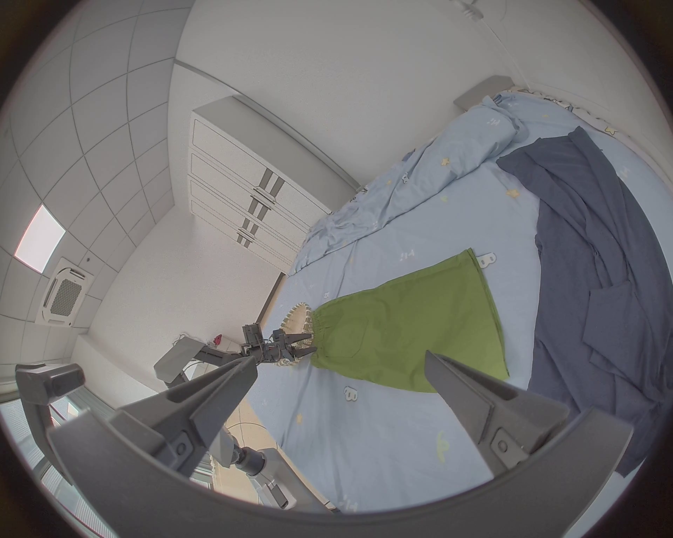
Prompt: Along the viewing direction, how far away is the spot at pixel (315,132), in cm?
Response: 140.1 centimeters

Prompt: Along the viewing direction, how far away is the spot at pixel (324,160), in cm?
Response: 160.9 centimeters

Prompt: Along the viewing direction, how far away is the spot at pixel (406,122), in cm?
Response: 111.7 centimeters

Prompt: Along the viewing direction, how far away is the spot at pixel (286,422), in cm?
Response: 48.9 centimeters

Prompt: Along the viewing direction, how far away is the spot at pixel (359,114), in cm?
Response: 117.6 centimeters

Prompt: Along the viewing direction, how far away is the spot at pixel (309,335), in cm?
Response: 56.5 centimeters

